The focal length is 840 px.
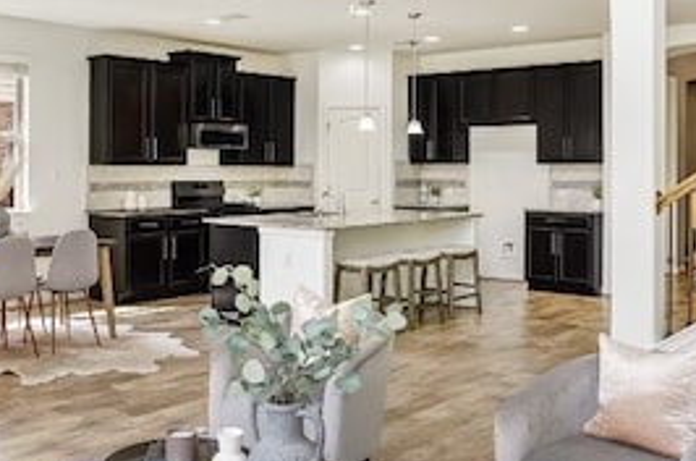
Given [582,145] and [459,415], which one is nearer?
[459,415]

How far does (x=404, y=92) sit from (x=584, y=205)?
243cm

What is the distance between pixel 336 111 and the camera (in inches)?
387

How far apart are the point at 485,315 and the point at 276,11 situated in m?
3.29

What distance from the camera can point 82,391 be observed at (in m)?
4.94

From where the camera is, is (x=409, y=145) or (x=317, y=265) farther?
(x=409, y=145)

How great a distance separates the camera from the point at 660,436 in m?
2.92

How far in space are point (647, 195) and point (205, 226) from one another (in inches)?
205

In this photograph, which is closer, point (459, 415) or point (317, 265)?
point (459, 415)

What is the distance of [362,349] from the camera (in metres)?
3.55

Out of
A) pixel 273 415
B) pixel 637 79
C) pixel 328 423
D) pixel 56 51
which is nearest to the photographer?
pixel 273 415

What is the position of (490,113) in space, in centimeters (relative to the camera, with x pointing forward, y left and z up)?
(981, -162, 137)

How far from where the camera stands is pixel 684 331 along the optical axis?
4.92 m

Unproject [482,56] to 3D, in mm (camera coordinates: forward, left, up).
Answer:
(10088, -1586, 2108)

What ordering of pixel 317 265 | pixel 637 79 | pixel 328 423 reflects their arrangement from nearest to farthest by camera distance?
1. pixel 328 423
2. pixel 637 79
3. pixel 317 265

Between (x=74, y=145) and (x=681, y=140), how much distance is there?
714 cm

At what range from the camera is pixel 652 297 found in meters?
4.64

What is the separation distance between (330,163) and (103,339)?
14.2 feet

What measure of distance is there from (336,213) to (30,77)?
321 centimetres

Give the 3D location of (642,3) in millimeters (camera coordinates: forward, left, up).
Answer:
(4557, -1555, 1221)

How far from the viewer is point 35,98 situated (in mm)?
7711

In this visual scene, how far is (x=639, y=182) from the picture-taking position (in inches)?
181

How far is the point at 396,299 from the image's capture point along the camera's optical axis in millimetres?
7386
